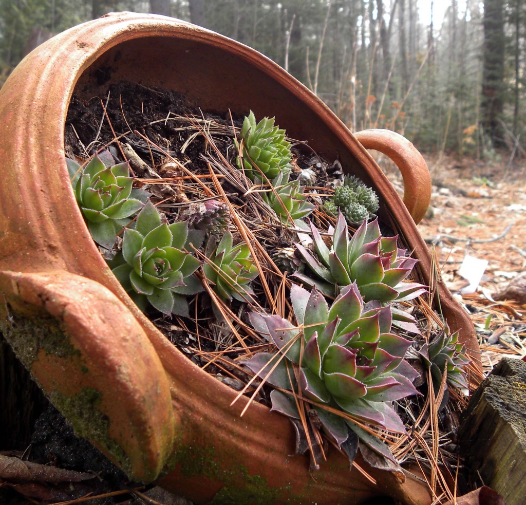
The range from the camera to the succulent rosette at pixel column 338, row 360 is two hundred seventy-four millimetres.
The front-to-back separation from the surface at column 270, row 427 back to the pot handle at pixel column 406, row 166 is two hundred five millimetres.
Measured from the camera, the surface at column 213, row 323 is three hundred fifteen millimetres away.
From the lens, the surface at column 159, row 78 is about four hundred five millimetres away.
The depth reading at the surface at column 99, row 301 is two hundred twenty-one millimetres.
